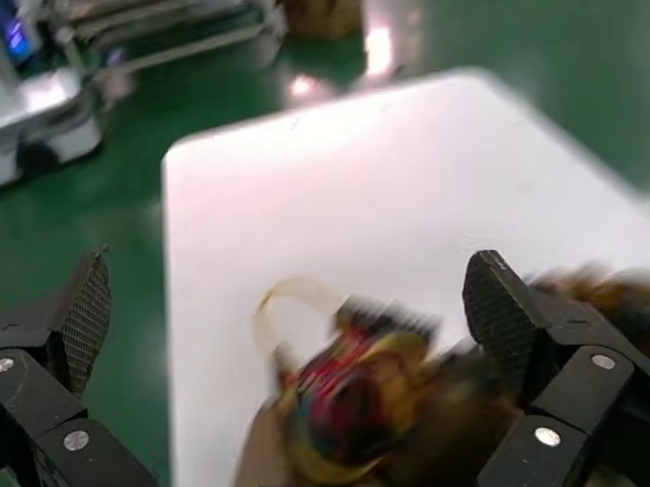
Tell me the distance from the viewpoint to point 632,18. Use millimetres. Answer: ~2361 millimetres
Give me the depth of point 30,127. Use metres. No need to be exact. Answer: ~2.00 metres
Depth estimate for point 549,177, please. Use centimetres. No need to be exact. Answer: ~77 centimetres
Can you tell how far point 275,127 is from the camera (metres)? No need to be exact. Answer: ~0.95 metres
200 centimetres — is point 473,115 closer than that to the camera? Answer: yes
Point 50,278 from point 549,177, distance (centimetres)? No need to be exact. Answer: ~144 centimetres
